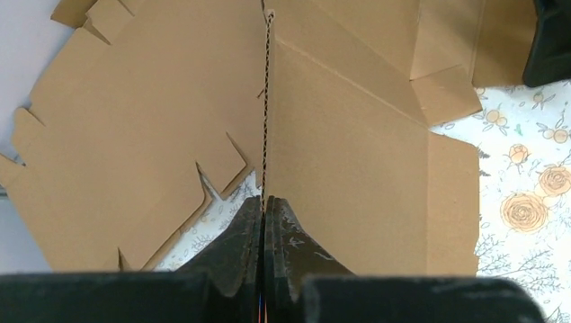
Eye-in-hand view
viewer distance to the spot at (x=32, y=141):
0.63m
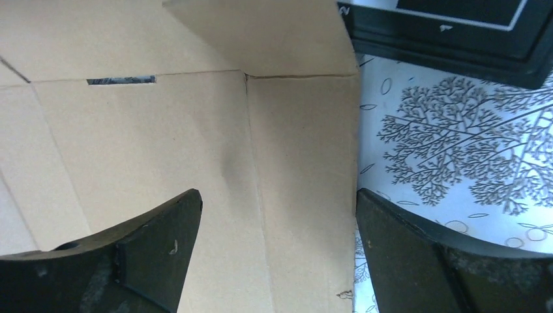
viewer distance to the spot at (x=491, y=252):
0.06m
